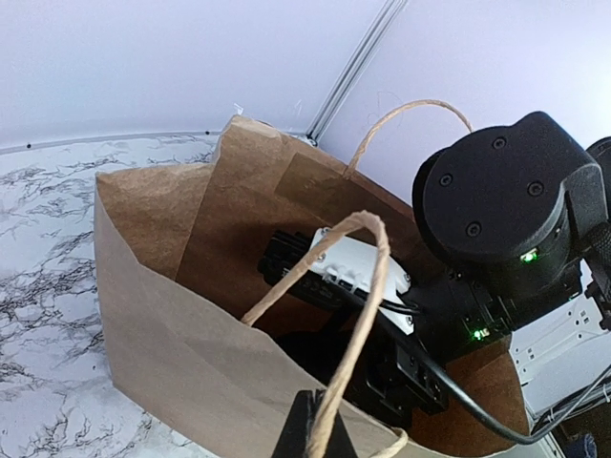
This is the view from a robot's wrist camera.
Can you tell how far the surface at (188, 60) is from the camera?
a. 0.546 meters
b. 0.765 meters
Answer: a. 0.546 meters
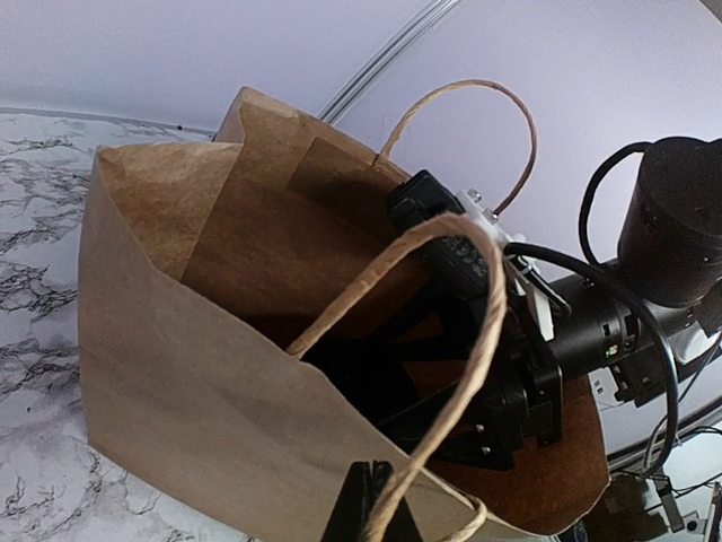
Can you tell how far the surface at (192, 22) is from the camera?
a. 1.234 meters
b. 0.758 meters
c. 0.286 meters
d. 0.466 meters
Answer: d. 0.466 meters
